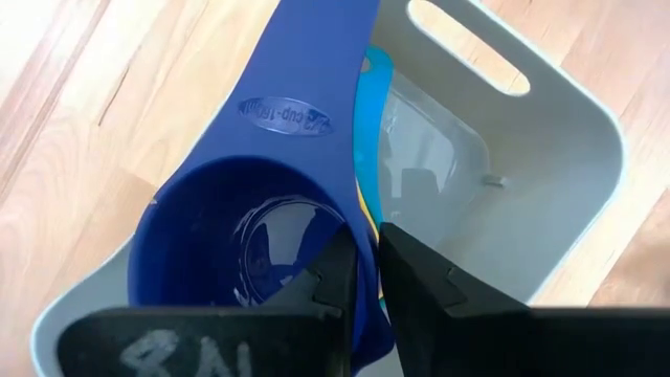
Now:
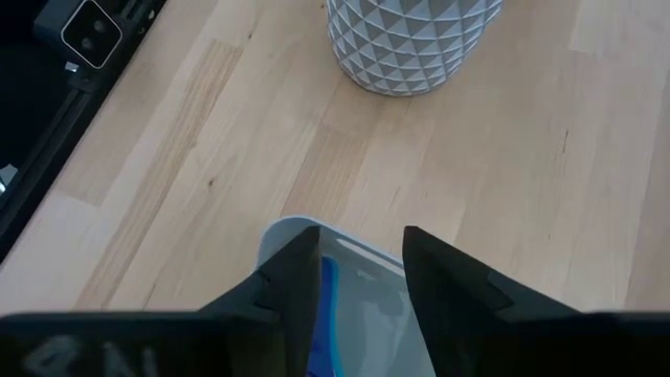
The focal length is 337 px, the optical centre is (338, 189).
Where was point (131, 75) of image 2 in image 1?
out of view
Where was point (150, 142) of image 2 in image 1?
out of view
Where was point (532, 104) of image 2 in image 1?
out of view
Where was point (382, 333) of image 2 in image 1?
[424, 181]
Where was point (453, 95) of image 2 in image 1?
out of view
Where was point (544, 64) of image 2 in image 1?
out of view
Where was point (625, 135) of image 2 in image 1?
out of view
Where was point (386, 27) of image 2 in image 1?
out of view
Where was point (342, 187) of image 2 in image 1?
out of view
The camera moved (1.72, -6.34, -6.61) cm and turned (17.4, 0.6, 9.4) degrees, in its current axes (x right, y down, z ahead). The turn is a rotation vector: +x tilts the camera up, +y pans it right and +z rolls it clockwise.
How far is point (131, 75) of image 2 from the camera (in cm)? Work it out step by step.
In image 1: out of view, so can't triangulate
Depth by eye ≈ 30.4 cm
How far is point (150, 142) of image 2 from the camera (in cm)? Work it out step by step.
In image 1: out of view, so can't triangulate
Depth by eye ≈ 28.9 cm
